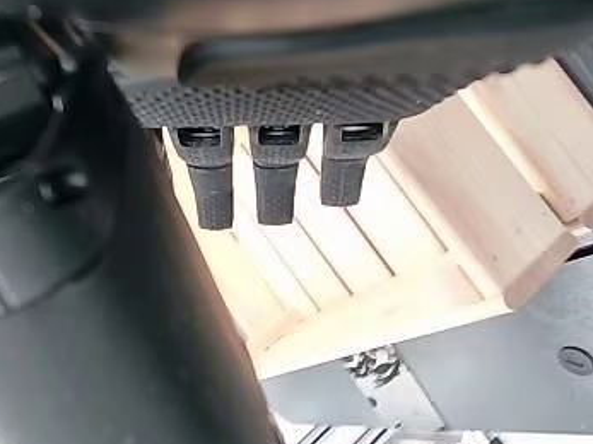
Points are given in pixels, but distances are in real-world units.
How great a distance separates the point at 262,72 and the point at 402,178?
20.0 centimetres

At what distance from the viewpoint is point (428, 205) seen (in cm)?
25.7

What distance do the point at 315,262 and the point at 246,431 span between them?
401 millimetres

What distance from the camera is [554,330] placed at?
36.7cm

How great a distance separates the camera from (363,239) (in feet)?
1.362

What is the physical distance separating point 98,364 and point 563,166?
296 millimetres

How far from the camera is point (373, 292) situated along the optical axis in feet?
1.373

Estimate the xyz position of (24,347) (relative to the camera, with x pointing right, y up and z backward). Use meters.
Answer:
(-0.030, -0.014, -0.051)

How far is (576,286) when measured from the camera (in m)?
0.337

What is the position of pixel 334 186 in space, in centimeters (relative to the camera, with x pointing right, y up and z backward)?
(1.1, 1.1, -16.6)

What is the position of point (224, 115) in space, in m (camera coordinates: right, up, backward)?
(-0.013, 0.019, -0.093)

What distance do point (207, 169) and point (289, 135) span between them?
0.028m

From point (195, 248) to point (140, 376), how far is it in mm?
19

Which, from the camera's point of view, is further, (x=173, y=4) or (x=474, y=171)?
(x=474, y=171)

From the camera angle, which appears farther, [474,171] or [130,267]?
[474,171]

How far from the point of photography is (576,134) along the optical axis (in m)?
0.314

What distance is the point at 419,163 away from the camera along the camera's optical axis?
0.863 feet

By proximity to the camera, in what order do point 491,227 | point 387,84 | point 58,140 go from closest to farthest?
point 58,140 < point 387,84 < point 491,227

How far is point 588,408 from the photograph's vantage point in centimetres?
38.0

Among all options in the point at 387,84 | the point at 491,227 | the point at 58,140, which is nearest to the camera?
the point at 58,140

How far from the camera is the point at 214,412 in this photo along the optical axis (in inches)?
2.69

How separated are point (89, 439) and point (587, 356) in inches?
14.69

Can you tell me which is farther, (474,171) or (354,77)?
(474,171)
